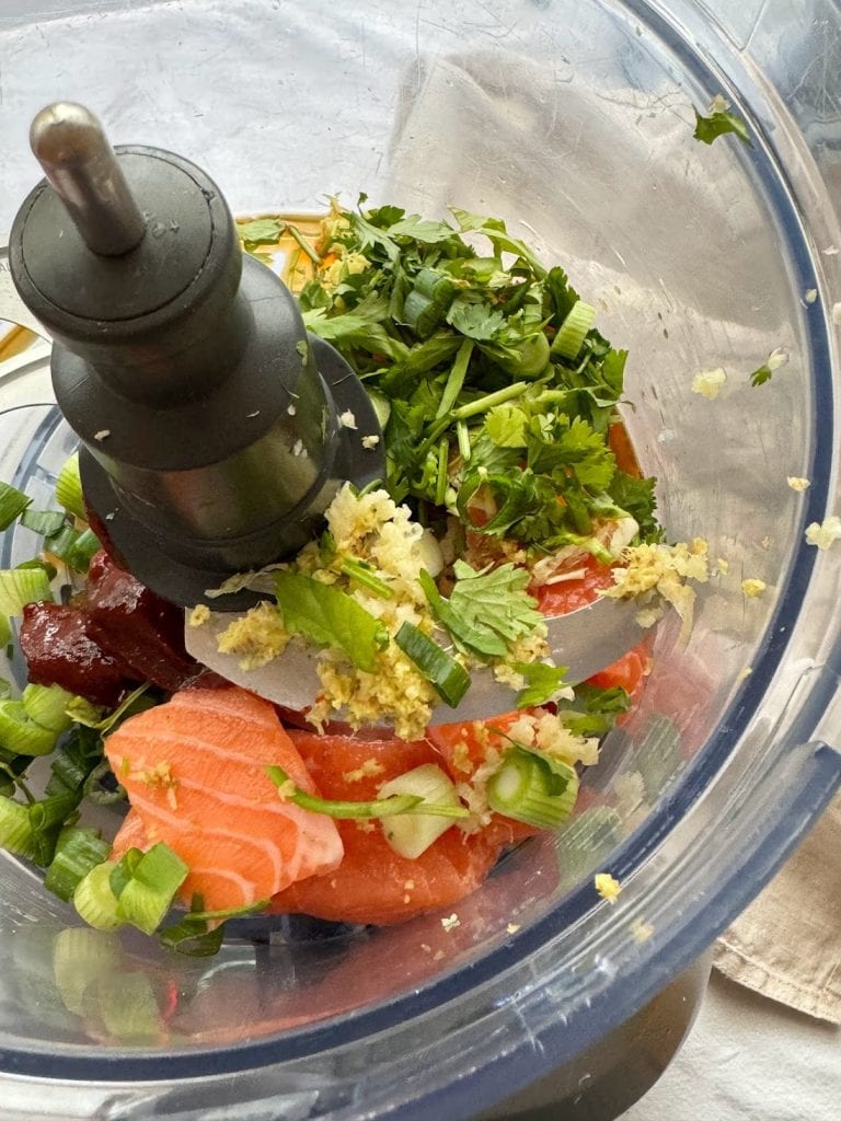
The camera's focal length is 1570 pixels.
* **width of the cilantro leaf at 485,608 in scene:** 2.2 cm
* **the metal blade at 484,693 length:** 8.5 cm
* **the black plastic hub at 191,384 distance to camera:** 24.4 cm
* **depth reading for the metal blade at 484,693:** 30.0 cm
